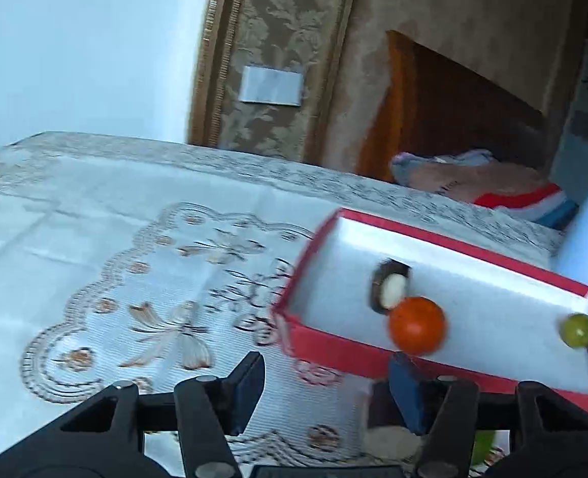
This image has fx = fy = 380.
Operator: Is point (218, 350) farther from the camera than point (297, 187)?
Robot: No
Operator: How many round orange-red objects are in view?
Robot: One
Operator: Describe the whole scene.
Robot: A black gripper reaches over a surface covered with a white, flower-patterned cloth, with a black and white object and something green near its fingers. A tray with red sides and a white inside holds a few small items, including a round orange-red one. Behind it are a brown wooden panel, some folded or bunched fabric and a patterned wall.
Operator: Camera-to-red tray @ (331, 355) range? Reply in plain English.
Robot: Maybe 217 millimeters.
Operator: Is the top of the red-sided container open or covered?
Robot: Open
